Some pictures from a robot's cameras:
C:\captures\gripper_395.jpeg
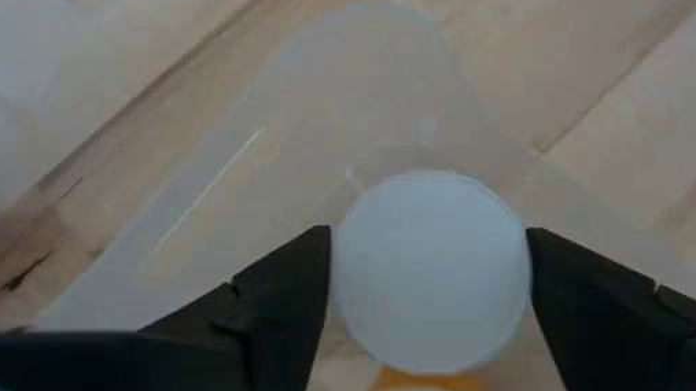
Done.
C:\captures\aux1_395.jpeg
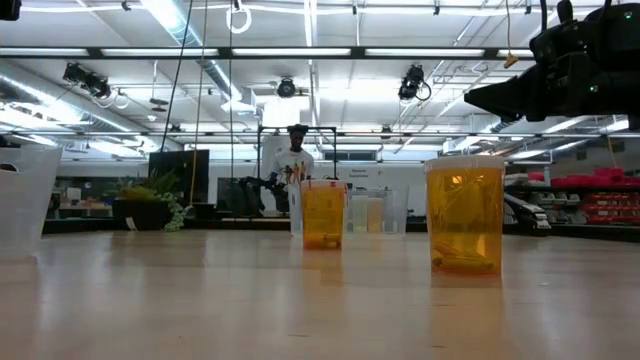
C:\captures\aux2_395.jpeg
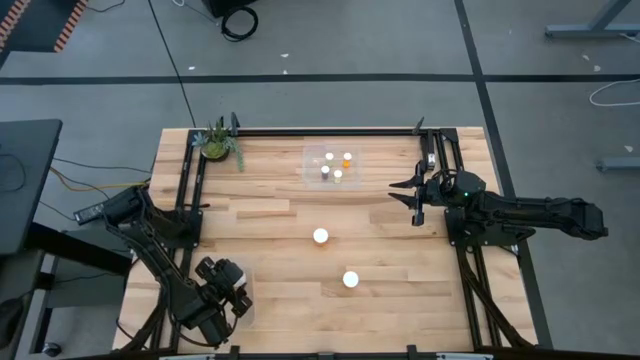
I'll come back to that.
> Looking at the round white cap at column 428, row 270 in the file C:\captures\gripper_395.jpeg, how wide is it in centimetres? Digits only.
4.2
